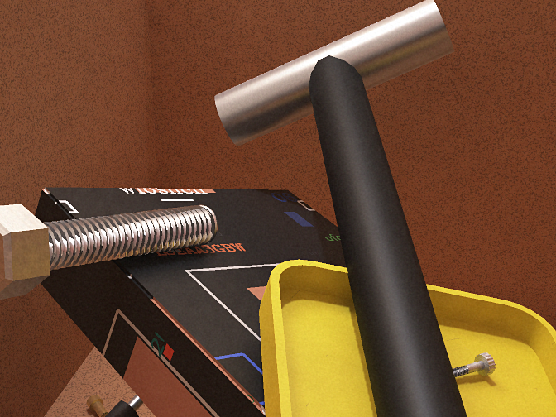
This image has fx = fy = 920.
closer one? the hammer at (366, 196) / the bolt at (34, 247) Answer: The bolt.
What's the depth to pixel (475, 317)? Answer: About 32.6 cm.
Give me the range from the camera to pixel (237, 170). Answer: I'd say 54.5 cm.
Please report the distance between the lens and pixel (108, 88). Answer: Approximately 47.7 cm.
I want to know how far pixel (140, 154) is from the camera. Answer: It's 53.3 cm away.
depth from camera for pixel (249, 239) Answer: Estimated at 38.1 cm.
